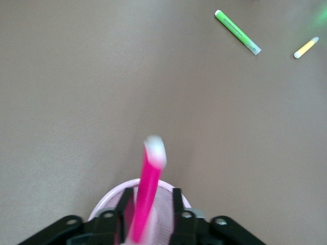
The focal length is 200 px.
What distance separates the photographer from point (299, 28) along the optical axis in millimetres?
501

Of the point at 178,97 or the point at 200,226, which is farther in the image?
the point at 178,97

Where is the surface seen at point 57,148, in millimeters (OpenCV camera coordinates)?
(-130, 29, 238)

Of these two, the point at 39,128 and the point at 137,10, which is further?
the point at 137,10

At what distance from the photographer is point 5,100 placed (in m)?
0.24

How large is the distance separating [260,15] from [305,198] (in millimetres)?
410

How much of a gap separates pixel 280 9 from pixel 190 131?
1.477ft

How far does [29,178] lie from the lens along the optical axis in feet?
0.72

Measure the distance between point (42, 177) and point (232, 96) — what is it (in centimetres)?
31.0

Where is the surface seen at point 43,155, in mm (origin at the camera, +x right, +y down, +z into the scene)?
(-143, 36, 231)

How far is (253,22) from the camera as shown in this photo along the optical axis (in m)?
0.45

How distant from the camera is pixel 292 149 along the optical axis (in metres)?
0.35

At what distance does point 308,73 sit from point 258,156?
0.896 feet

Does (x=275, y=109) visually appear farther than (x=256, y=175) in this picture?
Yes

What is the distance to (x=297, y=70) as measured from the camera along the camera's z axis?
439 millimetres

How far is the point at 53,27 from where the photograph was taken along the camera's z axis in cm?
28.8

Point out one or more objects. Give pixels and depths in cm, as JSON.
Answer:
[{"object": "pink marker", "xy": [147, 190], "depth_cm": 16.0}]

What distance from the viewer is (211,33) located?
0.39m
